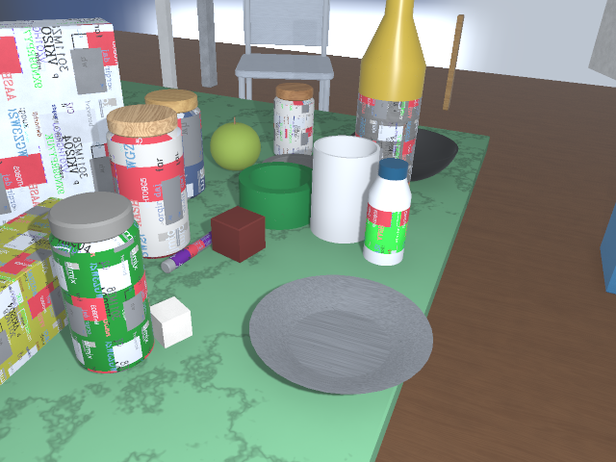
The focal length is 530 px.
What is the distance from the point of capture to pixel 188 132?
0.655 meters

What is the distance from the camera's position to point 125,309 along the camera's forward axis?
393mm

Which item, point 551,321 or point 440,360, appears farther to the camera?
point 551,321

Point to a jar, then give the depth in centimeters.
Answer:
(151, 174), 51.9 centimeters

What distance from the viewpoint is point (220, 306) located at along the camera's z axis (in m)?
0.501

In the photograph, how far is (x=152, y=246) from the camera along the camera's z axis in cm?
55.7

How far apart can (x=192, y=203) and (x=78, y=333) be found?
31.6 cm

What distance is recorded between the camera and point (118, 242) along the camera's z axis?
0.370m

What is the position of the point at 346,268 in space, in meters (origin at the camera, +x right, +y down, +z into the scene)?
(0.042, 0.040, 0.568)

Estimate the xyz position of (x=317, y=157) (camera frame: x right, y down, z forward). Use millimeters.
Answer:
(10, -82, 584)

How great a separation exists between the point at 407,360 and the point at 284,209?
0.858ft

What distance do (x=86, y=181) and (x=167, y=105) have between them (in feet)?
0.462

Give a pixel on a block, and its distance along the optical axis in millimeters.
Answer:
(170, 321), 441 millimeters

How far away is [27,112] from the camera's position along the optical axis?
1.921 ft

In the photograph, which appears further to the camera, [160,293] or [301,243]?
[301,243]

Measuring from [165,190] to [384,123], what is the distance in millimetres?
262

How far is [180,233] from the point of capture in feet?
1.868

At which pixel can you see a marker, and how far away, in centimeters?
[187, 253], 56.1 centimeters

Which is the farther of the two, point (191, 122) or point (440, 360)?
point (440, 360)

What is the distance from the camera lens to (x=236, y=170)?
78.7cm
